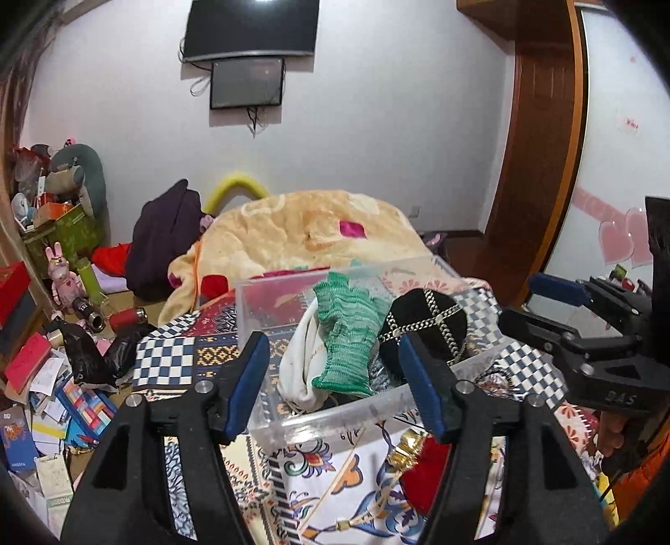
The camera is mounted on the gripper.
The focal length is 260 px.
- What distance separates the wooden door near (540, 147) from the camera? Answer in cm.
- Around 137.7 cm.
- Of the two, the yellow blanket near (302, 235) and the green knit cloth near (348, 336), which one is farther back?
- The yellow blanket.
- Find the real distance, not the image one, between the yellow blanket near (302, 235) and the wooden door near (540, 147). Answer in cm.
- Around 202.9 cm.
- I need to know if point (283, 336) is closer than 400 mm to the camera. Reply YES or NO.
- YES.
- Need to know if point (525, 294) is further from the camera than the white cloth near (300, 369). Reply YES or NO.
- YES.
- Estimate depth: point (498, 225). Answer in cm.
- Around 201.6 cm.
